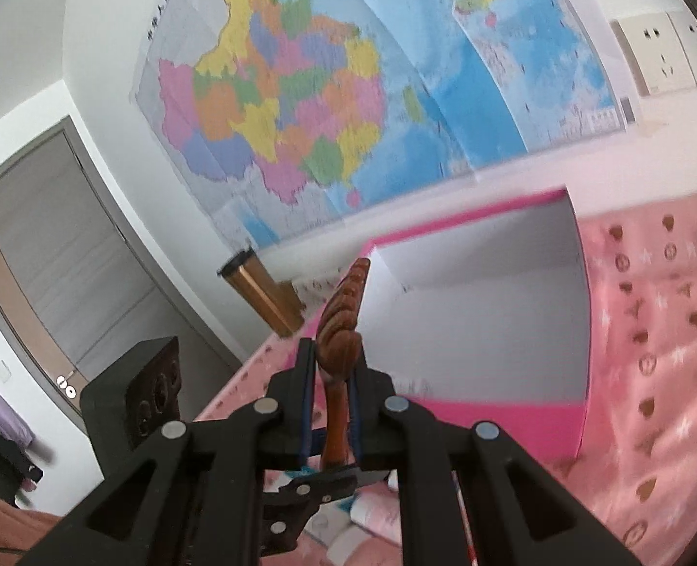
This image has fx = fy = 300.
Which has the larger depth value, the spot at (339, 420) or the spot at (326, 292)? spot at (326, 292)
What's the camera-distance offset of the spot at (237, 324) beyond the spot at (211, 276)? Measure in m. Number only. 0.209
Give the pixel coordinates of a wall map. (317, 103)
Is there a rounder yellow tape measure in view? No.
